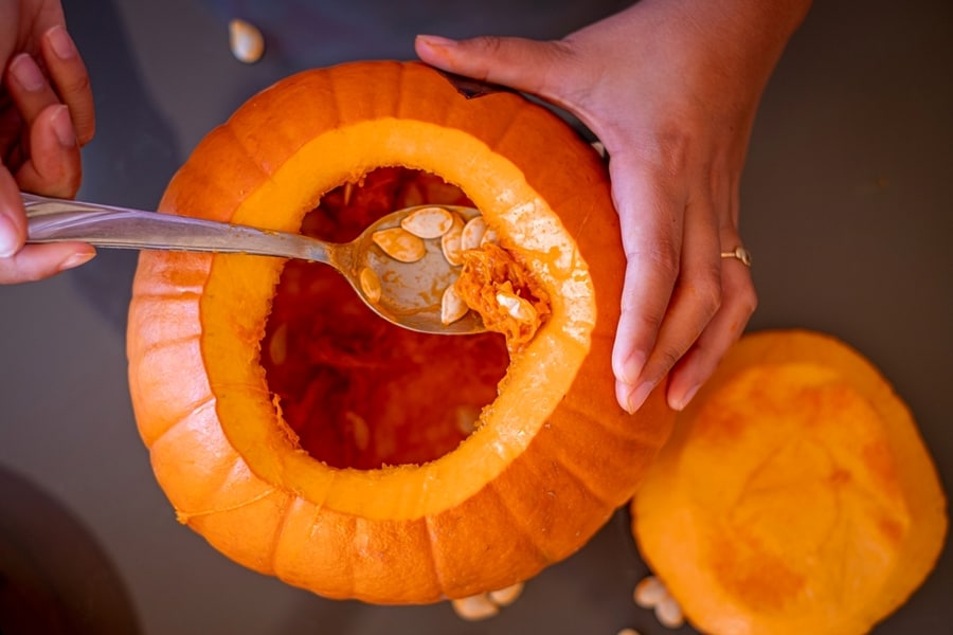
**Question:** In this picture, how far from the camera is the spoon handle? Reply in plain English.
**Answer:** It's 42.8 centimeters away.

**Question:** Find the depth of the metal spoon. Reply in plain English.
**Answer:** The depth is 44.1 centimeters.

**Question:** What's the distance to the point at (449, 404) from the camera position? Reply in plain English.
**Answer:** 55.5 centimeters, roughly.

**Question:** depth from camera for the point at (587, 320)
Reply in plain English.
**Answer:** The camera is 45.6 centimeters from the point at (587, 320).

